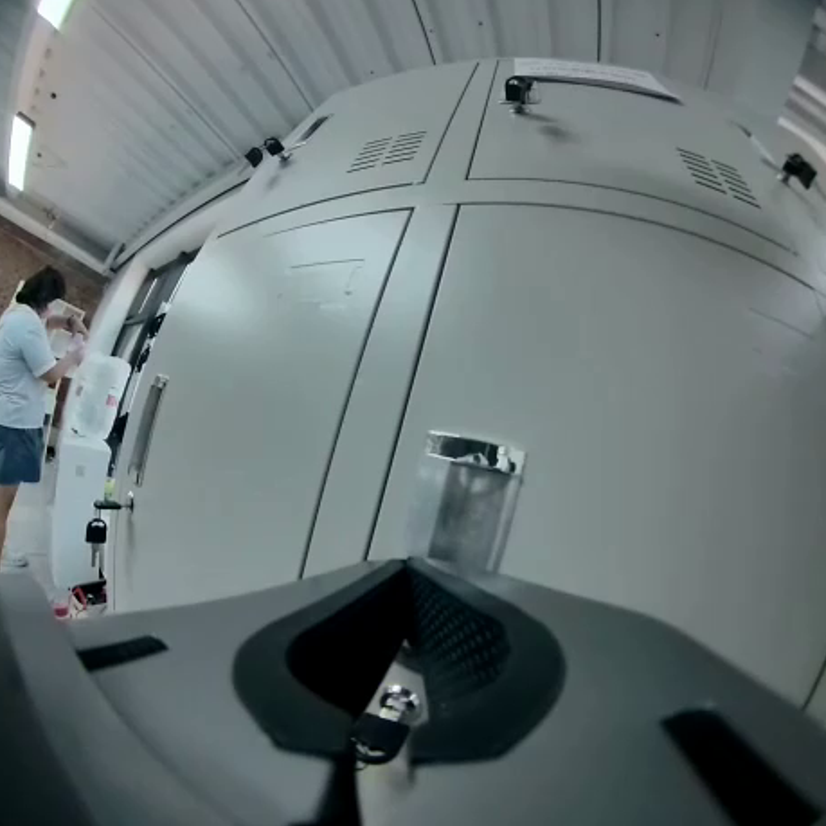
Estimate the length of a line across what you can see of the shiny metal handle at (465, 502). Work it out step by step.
True size ≈ 3.9 cm
Endpoints: (418, 491), (511, 514)
Apparent size = √((511 − 418)² + (514 − 491)²) = 96 px
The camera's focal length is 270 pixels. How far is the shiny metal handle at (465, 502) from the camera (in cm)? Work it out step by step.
Depth = focal length × true size ÷ apparent size = 270 × 3.9 ÷ 96 = 11.0 cm
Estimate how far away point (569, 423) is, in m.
0.10
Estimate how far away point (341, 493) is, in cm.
12.3
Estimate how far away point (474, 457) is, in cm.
10.8
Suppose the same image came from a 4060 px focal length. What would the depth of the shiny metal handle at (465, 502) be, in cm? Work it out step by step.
Depth = focal length × true size ÷ apparent size = 4060 × 3.9 ÷ 96 = 164.9 cm
